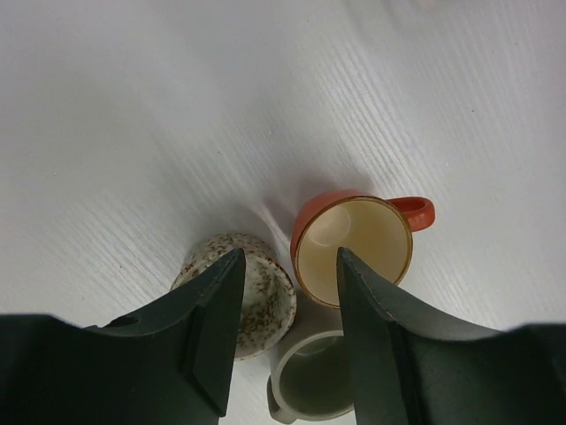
Report the distance the speckled grey mug at (270, 297) lies ahead of the fingertips along the gripper's heading. Report lengths in millimeters.
Answer:
25 millimeters.
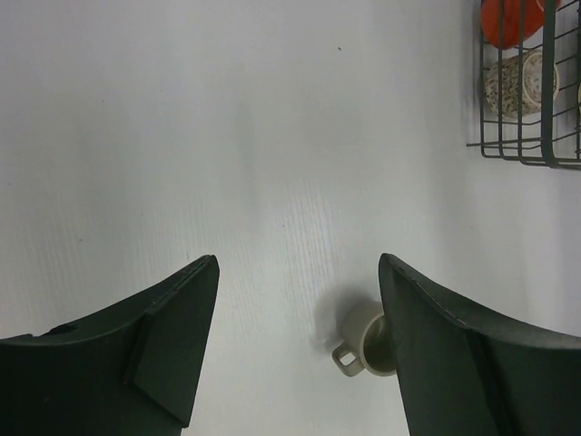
Report the distance the rack at (543, 140) lies ahead of the fingertips along the gripper's heading. Report lengths in millimeters.
Answer:
188 millimeters.
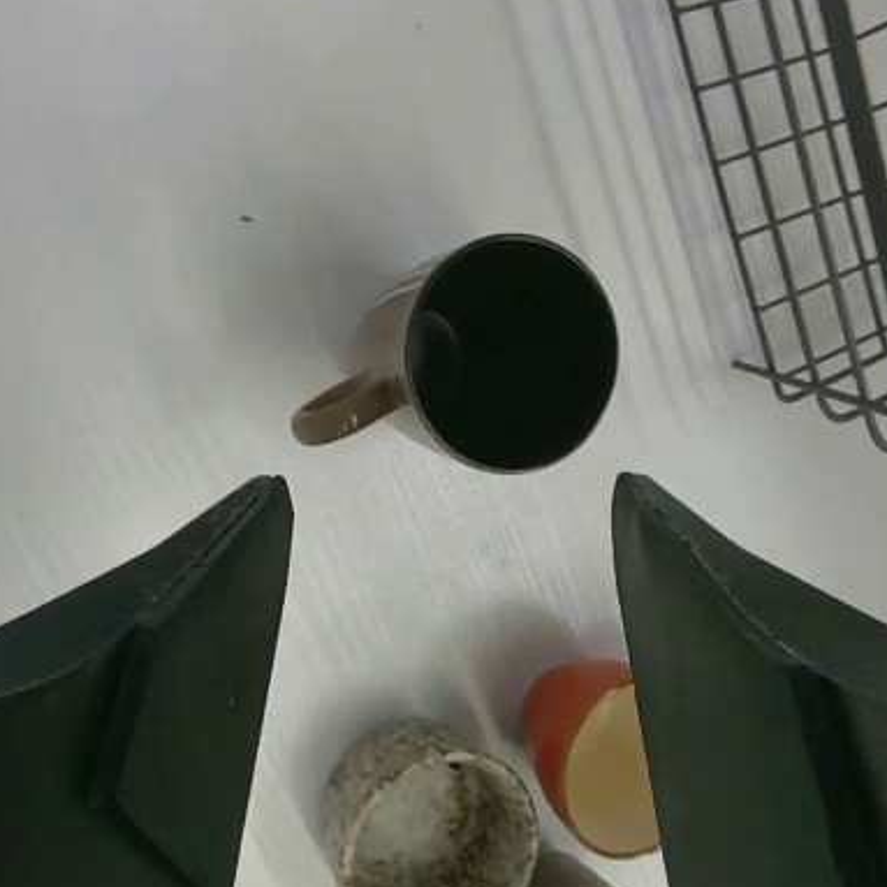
Report the distance the small orange cup at (582, 730) lies ahead of the fingertips along the gripper's heading. Report lengths in millimeters.
Answer:
26 millimeters.
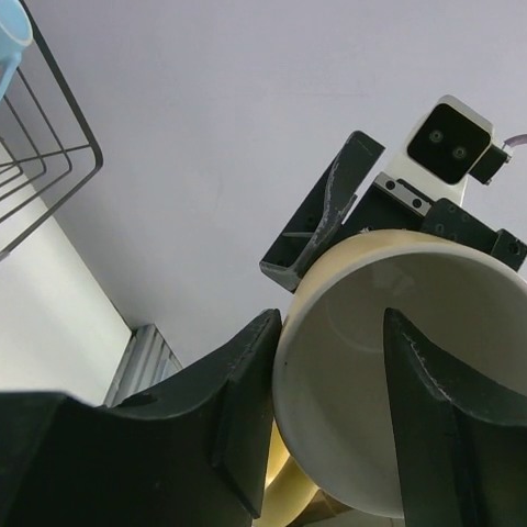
Report the distance the light blue cup at (1, 30) lies ahead of the fingertips along the gripper's heading. Report lengths in millimeters.
Answer:
327 millimeters.
